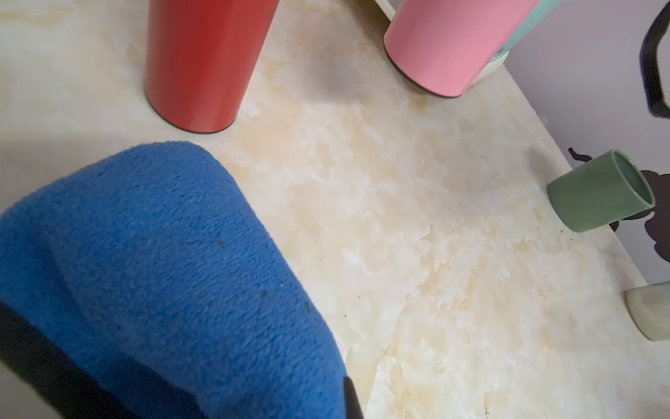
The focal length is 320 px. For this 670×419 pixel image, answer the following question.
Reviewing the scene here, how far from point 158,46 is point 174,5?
2.9 centimetres

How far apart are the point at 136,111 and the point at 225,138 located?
5.8 cm

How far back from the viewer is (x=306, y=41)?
1.094ft

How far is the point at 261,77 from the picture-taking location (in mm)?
275

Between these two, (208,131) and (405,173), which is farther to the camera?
(405,173)

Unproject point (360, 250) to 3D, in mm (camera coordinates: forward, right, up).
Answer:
(250, 19, -30)

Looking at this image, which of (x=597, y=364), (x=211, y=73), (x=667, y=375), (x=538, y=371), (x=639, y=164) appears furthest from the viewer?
(x=639, y=164)

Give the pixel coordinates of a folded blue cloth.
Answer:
[167, 268]

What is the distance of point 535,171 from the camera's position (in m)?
0.492

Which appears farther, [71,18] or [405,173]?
[405,173]

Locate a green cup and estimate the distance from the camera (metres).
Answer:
[599, 191], 0.424 metres

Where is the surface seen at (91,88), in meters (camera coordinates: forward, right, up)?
(0.190, -0.154, 0.071)

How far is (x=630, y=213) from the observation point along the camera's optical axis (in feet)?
1.382

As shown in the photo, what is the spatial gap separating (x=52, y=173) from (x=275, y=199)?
0.128 meters

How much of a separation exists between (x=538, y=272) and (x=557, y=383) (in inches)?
4.36

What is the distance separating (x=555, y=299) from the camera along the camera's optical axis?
368 millimetres

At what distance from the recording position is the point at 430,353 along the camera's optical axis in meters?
0.244

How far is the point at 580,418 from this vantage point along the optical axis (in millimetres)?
303

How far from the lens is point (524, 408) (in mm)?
270
